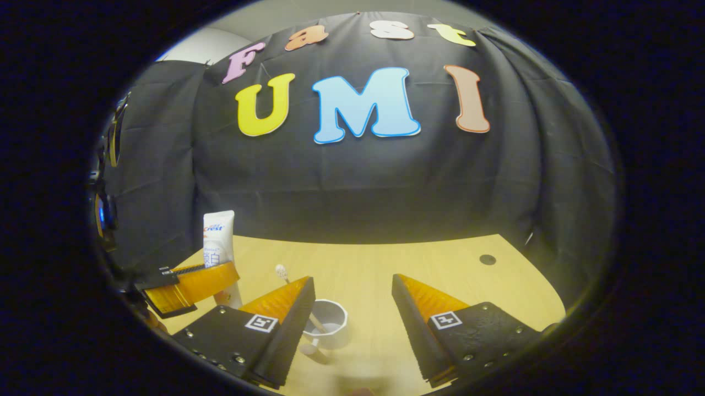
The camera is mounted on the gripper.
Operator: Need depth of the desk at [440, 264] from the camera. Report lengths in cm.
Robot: 39.4 cm
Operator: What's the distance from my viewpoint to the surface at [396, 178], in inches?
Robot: 20.3 in
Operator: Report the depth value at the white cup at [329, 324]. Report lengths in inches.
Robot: 9.9 in
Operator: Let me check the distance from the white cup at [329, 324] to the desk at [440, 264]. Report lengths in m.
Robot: 0.306 m
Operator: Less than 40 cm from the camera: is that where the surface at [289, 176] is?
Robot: No
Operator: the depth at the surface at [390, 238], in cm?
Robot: 58.9 cm
